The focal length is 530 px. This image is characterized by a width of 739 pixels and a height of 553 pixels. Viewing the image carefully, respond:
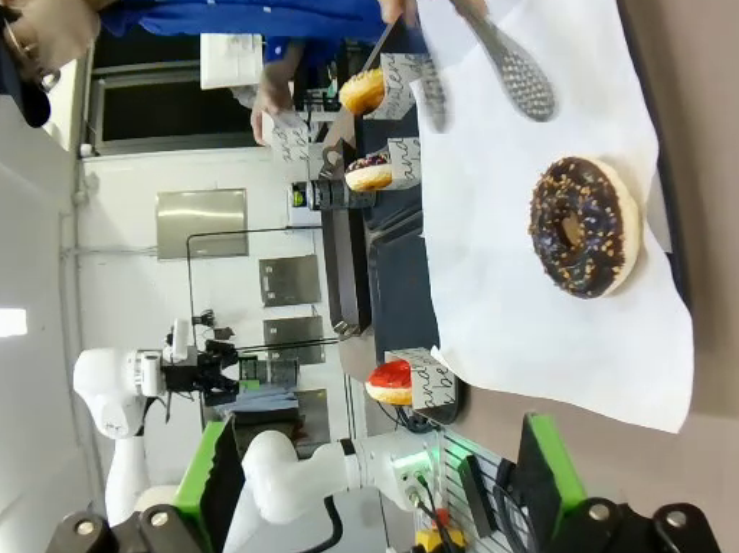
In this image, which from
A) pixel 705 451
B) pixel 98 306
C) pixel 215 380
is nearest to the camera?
pixel 705 451

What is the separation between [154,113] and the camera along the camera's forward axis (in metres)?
3.625

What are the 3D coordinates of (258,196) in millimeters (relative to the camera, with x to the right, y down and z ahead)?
(-715, -518, 3321)

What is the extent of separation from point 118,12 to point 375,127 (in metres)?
0.429

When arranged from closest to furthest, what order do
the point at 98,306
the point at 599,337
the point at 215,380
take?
the point at 599,337
the point at 215,380
the point at 98,306

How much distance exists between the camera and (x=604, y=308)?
31.6 centimetres

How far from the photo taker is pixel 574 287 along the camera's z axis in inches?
12.16

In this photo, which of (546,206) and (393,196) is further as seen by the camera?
(393,196)

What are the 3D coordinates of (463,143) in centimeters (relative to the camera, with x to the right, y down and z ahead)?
(8.7, -12.3, 46.9)

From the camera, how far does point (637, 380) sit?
28.7 centimetres

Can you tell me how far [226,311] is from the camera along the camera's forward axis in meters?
3.338

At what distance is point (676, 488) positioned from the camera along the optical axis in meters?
0.280

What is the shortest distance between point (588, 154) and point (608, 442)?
207 millimetres

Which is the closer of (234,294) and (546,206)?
(546,206)

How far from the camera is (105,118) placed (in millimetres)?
3540

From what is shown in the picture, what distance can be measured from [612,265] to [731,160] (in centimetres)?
9.2

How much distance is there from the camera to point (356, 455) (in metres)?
1.029

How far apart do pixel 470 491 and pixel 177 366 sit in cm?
54.7

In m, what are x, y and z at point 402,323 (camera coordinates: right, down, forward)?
(0.044, 0.062, 0.698)

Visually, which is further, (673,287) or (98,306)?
(98,306)

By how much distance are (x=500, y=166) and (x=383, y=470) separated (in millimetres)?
741

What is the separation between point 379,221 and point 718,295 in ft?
1.783

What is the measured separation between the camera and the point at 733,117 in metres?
0.221
